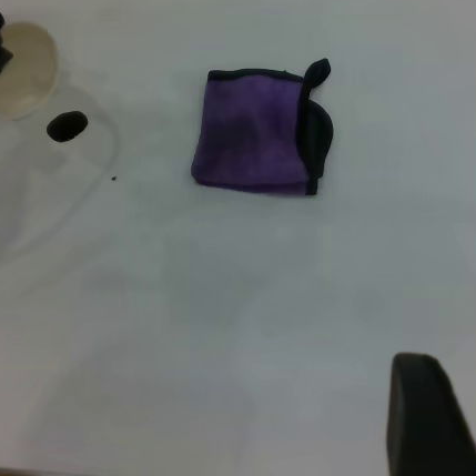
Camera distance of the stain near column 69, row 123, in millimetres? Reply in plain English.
The distance between the lens and the stain near column 69, row 123 is 615 millimetres.
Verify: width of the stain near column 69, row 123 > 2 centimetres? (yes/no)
Yes.
